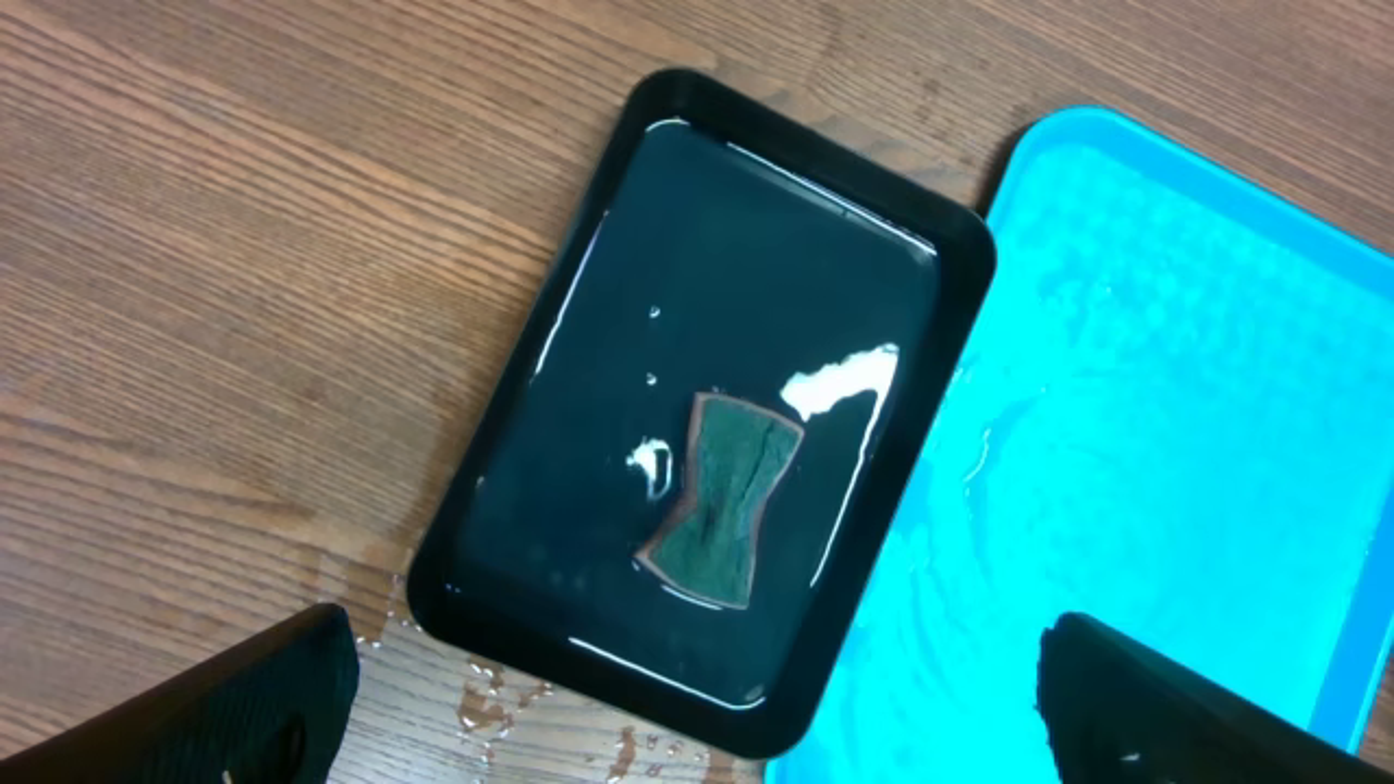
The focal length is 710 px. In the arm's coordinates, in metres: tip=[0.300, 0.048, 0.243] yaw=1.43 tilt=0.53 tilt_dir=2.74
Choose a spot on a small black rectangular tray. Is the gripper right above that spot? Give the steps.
Small black rectangular tray: pixel (650, 545)
Going straight down, the gripper lands at: (620, 488)
Gap right in the picture ≈ 0.014 m
Gap up in the picture ≈ -0.024 m
Picture right, in the arm's axes = (cos(yaw), sin(yaw)) = (cos(1.43), sin(1.43)) = (0.140, 0.990)
Picture up, in the arm's axes = (-sin(yaw), cos(yaw)) = (-0.990, 0.140)
Move = gap right × picture right + gap up × picture up = 0.014 × (0.140, 0.990) + (-0.024) × (-0.990, 0.140) = (0.026, 0.011) m
New position = tip + move = (0.300, 0.048) + (0.026, 0.011) = (0.326, 0.059) m
Length of the move = √(0.026² + 0.011²) = 0.028 m
Lined up (within 0.02 m)? 0.028 ≥ 0.02, so no
